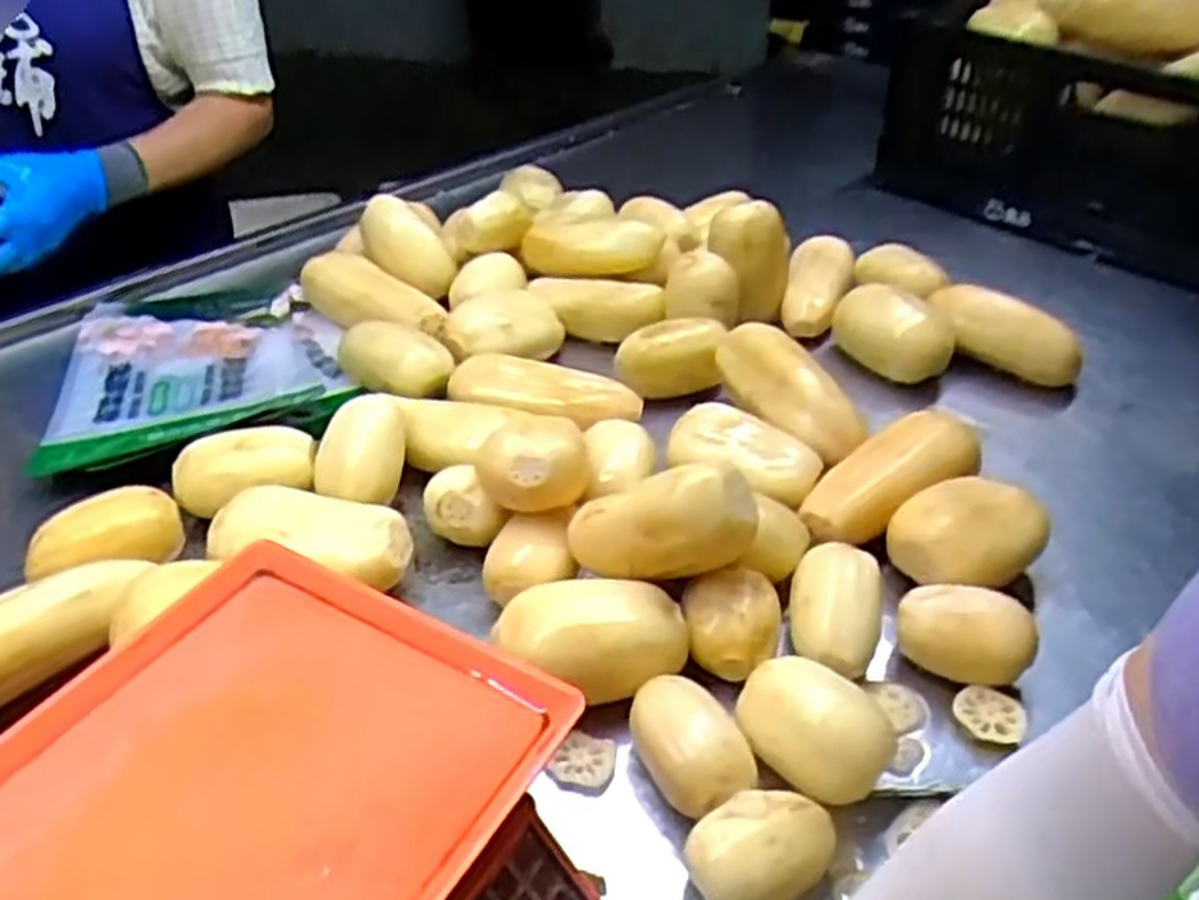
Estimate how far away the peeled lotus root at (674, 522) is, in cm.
65.4
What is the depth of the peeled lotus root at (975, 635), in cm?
67.1
